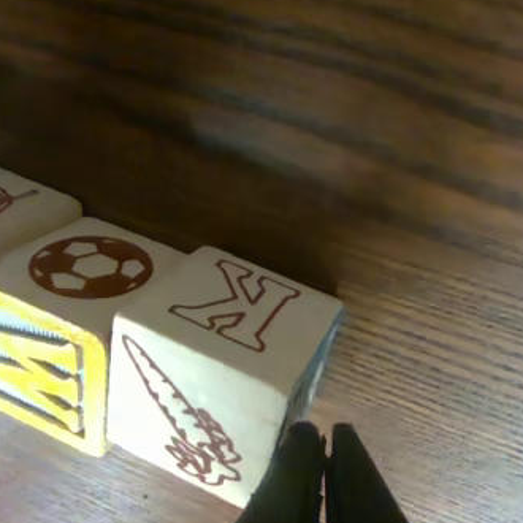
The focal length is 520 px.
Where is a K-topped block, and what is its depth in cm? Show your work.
Position in the image: (233, 300)
Edge pixels: (165, 468), (252, 266)
Size in pixels = √((252 − 165)² + (468 − 266)²) = 220 px
Physical size ≈ 3.9 cm
Distance from the camera = focal length × physical size / size in pixels = 520 × 3.9 / 220 = 9.2 cm
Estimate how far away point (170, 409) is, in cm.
8.4
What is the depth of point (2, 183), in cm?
11.0
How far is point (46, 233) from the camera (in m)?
0.10
